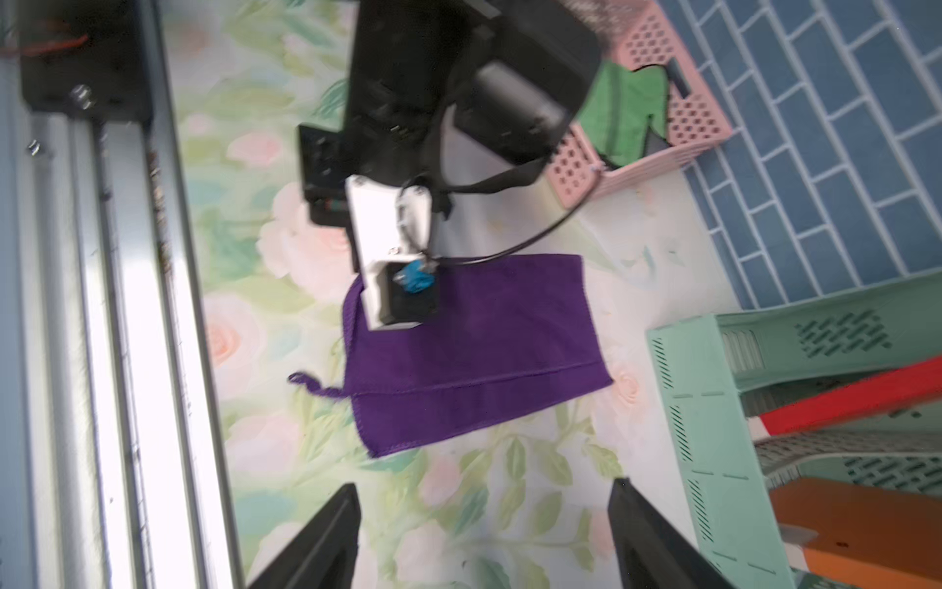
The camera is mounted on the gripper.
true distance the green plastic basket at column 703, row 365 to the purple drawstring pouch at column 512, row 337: 22.3 centimetres.
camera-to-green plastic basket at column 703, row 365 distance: 37.7 centimetres.
